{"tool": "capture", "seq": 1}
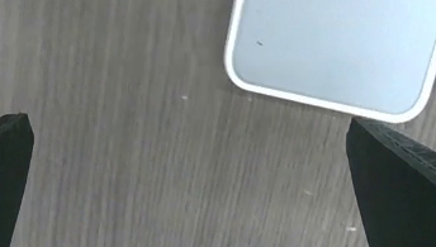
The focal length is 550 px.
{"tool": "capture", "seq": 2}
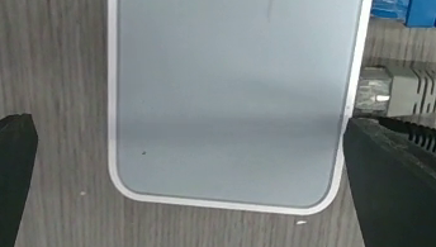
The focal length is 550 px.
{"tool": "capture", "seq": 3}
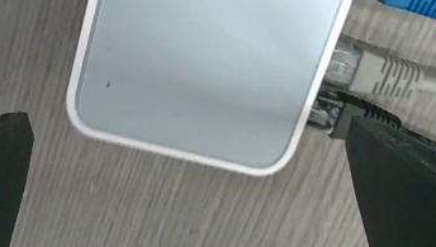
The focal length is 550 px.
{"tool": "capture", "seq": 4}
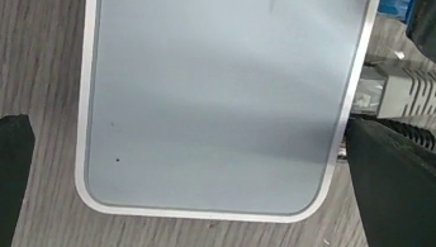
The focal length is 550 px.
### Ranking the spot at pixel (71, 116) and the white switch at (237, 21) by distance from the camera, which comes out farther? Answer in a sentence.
Between the white switch at (237, 21) and the spot at pixel (71, 116), the one that lies farther from the camera is the spot at pixel (71, 116).

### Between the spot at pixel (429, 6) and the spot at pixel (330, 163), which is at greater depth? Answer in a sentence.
Ranking the spot at pixel (429, 6) and the spot at pixel (330, 163) by depth, the farther comes out as the spot at pixel (330, 163).

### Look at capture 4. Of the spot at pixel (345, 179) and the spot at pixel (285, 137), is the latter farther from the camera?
nope

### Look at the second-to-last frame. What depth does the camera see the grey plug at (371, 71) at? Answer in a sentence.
The grey plug at (371, 71) lies at roughly 16.7 cm from the camera.

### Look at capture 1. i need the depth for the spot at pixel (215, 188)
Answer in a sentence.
In camera coordinates, the spot at pixel (215, 188) has a depth of 23.1 cm.

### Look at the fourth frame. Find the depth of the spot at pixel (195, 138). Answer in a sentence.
The depth of the spot at pixel (195, 138) is 14.5 cm.

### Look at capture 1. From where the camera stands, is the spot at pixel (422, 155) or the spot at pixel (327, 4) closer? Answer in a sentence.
Of the two, the spot at pixel (422, 155) and the spot at pixel (327, 4), the one nearest the camera is the spot at pixel (422, 155).

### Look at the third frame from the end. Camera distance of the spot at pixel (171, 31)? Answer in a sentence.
The distance between the lens and the spot at pixel (171, 31) is 14.6 cm.

